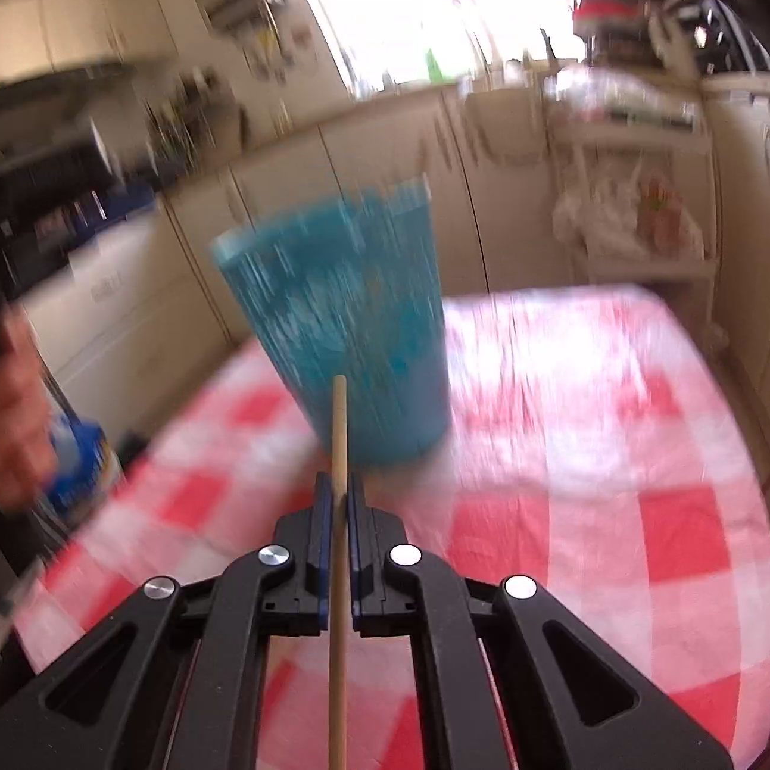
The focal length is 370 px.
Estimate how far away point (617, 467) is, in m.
0.167
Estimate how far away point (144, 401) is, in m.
1.244
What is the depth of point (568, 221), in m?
0.588
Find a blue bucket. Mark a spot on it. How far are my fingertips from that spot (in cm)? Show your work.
Where the fingertips would meet: pixel (342, 496), depth: about 12.9 cm
Blue bucket: pixel (335, 284), depth: about 15.7 cm
Forward = object depth - fingertip depth = 15.7 - 12.9 = 2.8 cm
Right of the fingertips: about -0.3 cm
Down from the fingertips: about -8.5 cm
Total distance = sqrt(forward^2 + right^2 + down^2) = sqrt(2.8^2 + (-0.3)^2 + (-8.5)^2) = 9.0 cm
